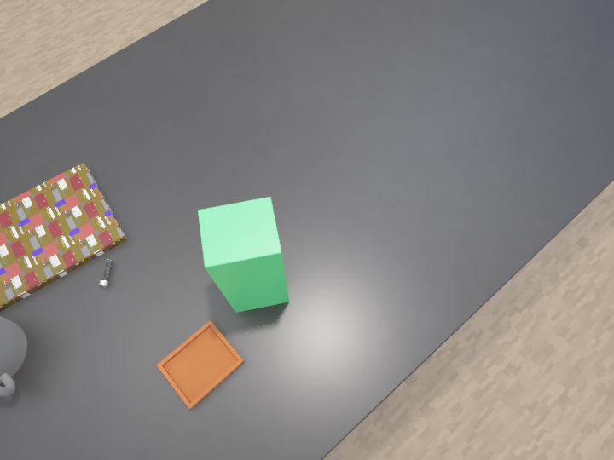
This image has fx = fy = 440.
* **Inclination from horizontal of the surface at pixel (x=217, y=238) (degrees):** 0
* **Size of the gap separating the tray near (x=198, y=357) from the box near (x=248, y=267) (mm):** 32
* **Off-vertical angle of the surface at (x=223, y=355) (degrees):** 90
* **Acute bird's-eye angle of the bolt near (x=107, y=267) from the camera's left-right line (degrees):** 86
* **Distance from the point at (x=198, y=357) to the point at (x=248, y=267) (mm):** 202
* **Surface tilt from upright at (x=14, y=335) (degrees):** 4
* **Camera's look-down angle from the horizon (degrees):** 67
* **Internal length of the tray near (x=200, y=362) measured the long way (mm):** 77
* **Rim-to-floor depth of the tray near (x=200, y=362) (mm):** 8
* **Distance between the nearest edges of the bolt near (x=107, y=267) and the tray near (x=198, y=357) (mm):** 135
